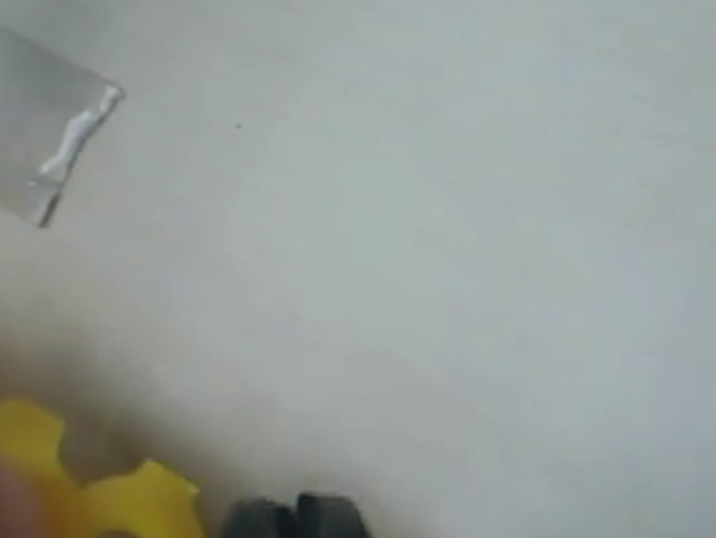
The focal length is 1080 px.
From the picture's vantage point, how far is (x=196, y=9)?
0.184 m

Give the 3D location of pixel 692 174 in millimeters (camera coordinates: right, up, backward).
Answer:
(55, 16, -183)

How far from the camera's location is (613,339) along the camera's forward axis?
0.607 feet

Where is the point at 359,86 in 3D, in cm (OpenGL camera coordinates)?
(0.0, 3.1, -18.4)

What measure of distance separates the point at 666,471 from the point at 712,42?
0.072 metres

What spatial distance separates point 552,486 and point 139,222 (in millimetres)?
84

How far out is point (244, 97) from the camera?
0.605ft

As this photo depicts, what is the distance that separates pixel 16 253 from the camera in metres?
0.186

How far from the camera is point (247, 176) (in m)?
0.185

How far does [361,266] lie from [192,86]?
1.66 inches

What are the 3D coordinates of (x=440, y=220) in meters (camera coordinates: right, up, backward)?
(0.014, 0.008, -0.185)

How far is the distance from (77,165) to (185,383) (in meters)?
0.042

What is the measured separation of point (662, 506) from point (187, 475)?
8.1 centimetres

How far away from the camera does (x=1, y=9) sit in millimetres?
185

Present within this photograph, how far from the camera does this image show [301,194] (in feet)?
0.607

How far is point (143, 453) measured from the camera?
0.188 meters

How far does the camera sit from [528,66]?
183 millimetres

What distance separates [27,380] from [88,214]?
0.031 m
